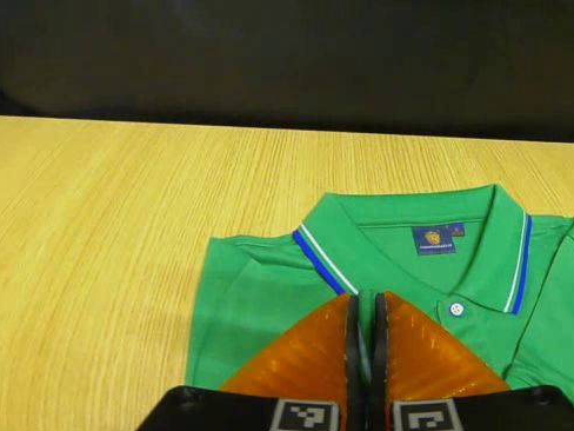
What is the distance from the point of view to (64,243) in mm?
232

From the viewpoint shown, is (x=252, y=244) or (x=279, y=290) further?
(x=252, y=244)

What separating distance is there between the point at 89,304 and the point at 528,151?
15.41 inches

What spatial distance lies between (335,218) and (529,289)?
134 millimetres

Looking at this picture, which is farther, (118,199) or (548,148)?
(548,148)

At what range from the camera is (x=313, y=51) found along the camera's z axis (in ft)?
0.914

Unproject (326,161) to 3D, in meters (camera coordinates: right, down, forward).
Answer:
(0.032, -0.049, 0.299)

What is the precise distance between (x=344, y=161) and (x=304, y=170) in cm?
3.5

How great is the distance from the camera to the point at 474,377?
0.088 m

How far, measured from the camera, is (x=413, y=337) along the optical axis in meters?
0.117

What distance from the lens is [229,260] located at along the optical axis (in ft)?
0.716

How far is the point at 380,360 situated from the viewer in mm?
105

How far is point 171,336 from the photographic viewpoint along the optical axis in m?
0.189

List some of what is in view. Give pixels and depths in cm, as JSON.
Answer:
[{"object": "collar", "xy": [433, 236], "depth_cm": 23.2}, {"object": "wooden table", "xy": [92, 247], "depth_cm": 23.1}]

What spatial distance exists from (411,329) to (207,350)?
105mm

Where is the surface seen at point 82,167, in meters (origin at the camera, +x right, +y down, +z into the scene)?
(-0.180, -0.036, 0.291)

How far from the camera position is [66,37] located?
11.10 inches

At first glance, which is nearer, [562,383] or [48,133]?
[562,383]
